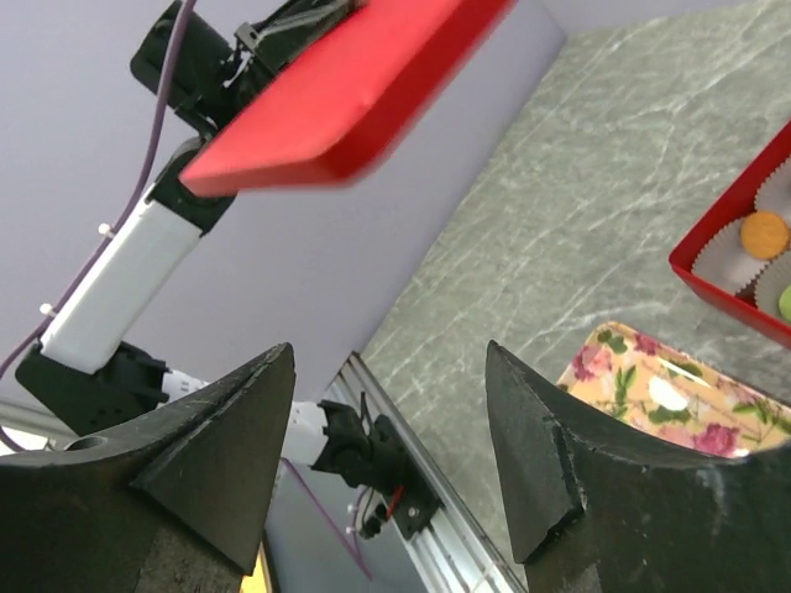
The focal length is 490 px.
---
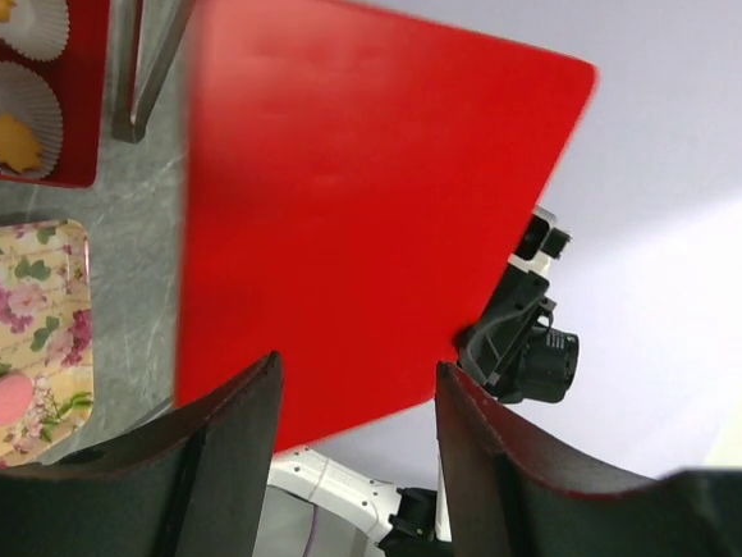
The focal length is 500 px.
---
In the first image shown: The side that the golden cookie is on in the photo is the right.
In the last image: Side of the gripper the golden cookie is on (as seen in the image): left
